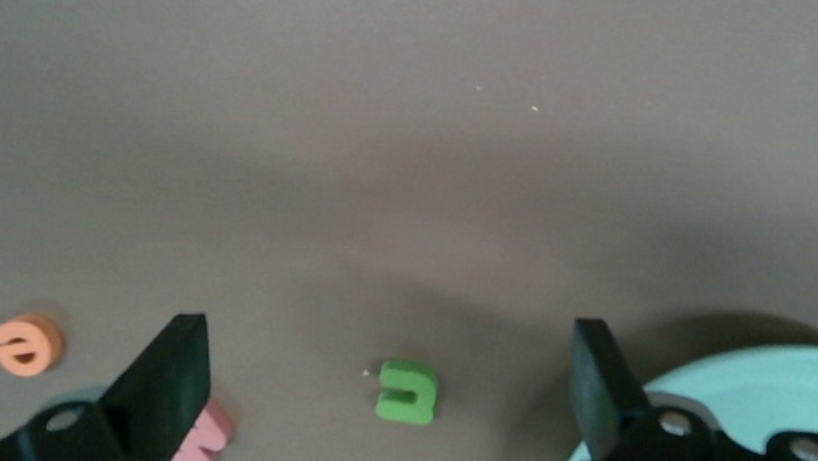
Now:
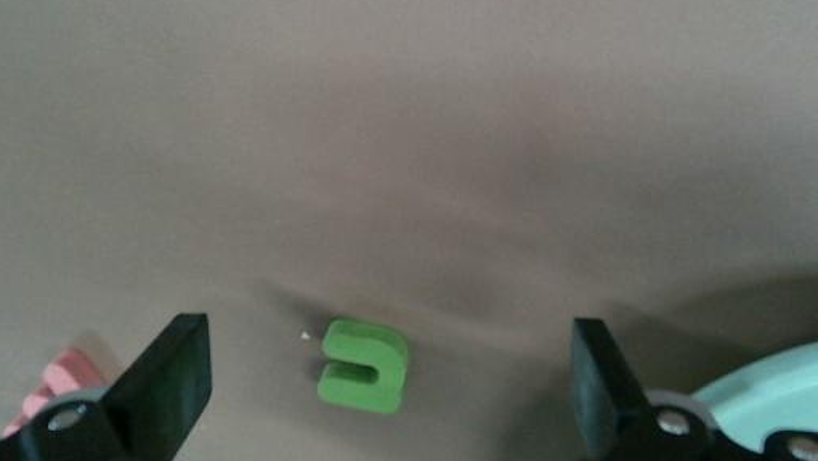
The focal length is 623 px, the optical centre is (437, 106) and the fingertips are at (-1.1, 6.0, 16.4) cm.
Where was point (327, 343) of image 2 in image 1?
[382, 377]
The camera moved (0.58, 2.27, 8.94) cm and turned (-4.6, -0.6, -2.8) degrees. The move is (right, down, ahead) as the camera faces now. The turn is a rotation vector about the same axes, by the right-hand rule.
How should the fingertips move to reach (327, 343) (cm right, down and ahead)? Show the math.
Match in image 1: (382, 377)
Lens distortion: small
With the camera's turn undone = (382, 377) rotated by (4.6, 0.6, 2.8) degrees = (379, 316)
Disparity in x = 379 − 327 = 52 px
Pixels from centre = 379 − 437 = -58 px
Depth = (focal length × move right − pixels from centre × move ahead) / disparity = (623 × 0.58 − (-58) × 8.94) / 52 = (361.34 − (-518.52)) / 52 = 879.86 / 52 = 16.9 cm
Right of the camera = (x − centre x) × depth / focal length = (327 − 437) × 16.9 / 623 = -3.0 cm
Down from the camera = (y − centre y) × depth / focal length = (343 − 106) × 16.9 / 623 = 6.4 cm
Offset = (right, down, depth) − fingertips = (-3.0, 6.4, 16.9) − (-1.1, 6.0, 16.4) = (-1.9, 0.4, 0.5) cm
Between the fingers? yes
